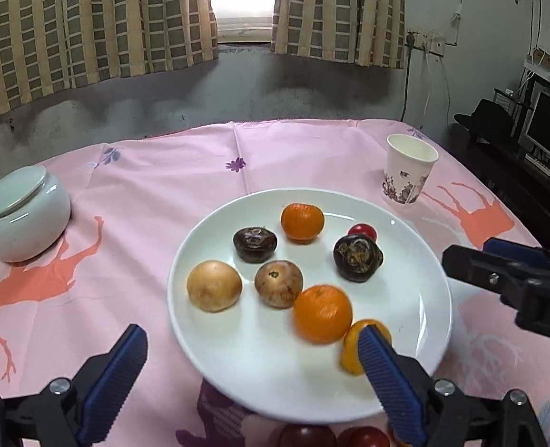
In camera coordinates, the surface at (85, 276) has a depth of 25.7 cm.
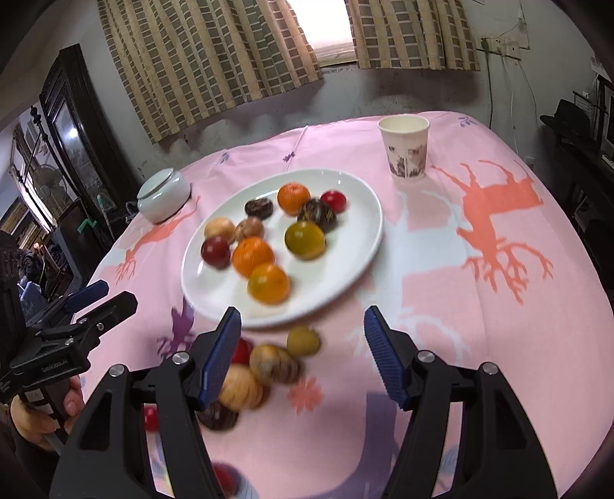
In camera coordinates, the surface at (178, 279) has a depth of 30.8 cm.
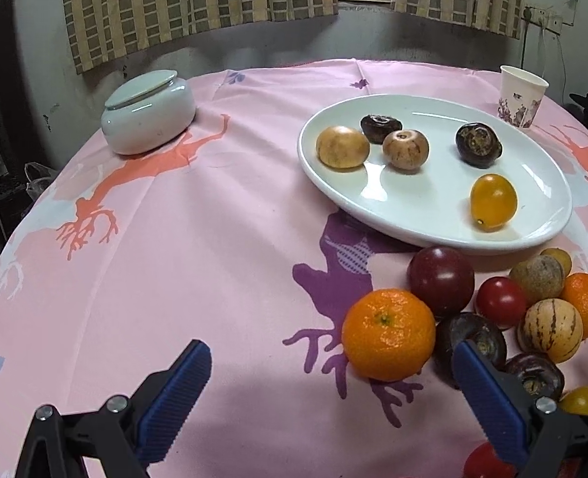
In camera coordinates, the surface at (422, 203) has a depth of 21.7 cm.
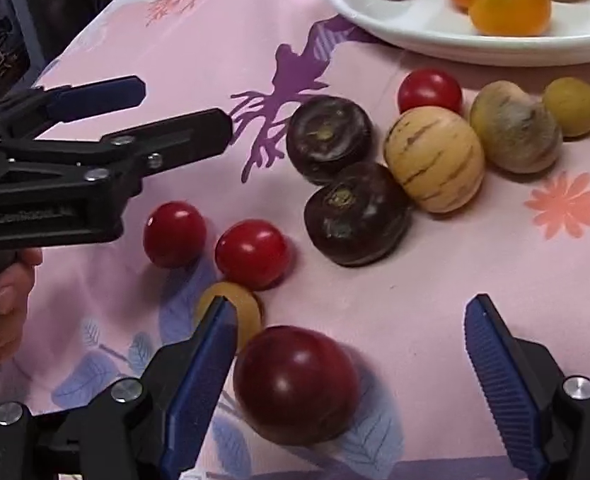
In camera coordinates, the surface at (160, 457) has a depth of 7.0 cm.
